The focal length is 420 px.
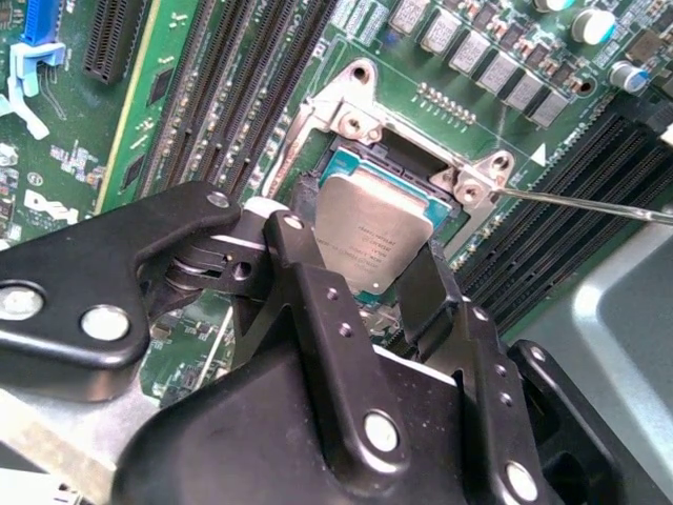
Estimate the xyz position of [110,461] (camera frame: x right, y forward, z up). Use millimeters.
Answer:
(-29, 54, -28)

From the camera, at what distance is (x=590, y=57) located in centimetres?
12.2

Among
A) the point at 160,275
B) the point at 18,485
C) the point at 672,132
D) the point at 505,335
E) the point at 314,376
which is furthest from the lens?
the point at 18,485

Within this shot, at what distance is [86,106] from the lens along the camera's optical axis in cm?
13.3

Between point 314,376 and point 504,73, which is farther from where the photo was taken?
point 504,73

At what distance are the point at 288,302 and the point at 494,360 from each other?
0.167 ft

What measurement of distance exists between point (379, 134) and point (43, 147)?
0.114m

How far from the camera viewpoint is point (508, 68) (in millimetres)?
118

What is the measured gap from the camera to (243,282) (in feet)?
0.349

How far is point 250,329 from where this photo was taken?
102 mm

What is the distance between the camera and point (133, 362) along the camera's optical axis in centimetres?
5.9

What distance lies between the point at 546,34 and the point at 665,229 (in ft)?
0.289

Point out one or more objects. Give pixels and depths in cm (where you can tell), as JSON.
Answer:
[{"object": "thin wire lever", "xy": [589, 203]}, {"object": "cpu", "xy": [373, 236], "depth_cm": 14.8}]

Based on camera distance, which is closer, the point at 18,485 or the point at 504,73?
the point at 504,73

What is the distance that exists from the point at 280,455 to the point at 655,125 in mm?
132

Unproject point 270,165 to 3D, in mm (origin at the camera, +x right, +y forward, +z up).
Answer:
(-22, 142, 29)

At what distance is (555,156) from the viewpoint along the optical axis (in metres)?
0.140

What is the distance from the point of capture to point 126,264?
7.2cm
